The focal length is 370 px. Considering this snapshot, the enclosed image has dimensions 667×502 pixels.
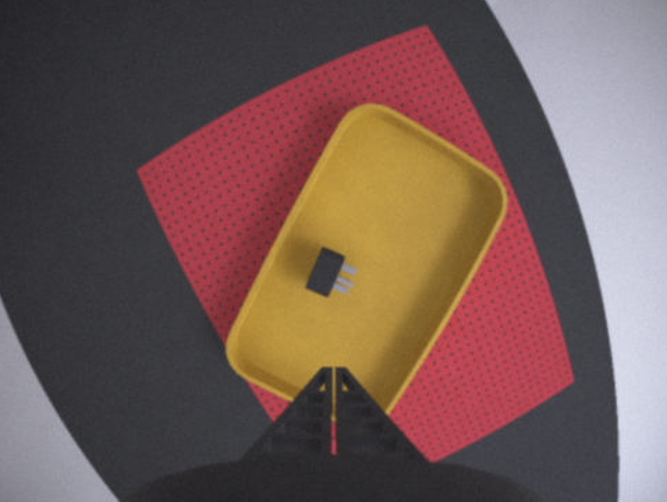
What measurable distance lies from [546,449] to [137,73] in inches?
29.47

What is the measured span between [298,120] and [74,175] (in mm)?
291

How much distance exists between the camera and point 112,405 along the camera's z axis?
411 mm

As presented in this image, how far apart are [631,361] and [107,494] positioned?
8.495 ft

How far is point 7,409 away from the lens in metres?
1.26

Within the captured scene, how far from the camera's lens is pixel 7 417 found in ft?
4.15

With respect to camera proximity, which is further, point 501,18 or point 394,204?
point 501,18

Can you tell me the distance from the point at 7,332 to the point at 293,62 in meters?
1.79

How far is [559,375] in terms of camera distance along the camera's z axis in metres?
0.41

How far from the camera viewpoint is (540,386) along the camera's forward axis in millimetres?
413

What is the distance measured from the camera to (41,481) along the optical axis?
1.30 m

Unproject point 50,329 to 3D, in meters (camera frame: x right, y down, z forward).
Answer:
(-0.392, 0.102, 0.400)

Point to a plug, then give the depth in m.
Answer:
[329,274], 0.360 m

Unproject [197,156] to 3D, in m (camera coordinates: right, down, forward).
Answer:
(-0.151, -0.105, 0.383)

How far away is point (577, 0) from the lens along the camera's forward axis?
1.11 m

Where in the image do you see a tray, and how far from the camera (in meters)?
(394, 246), 0.391 meters

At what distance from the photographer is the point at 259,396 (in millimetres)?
409

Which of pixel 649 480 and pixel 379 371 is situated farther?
pixel 649 480
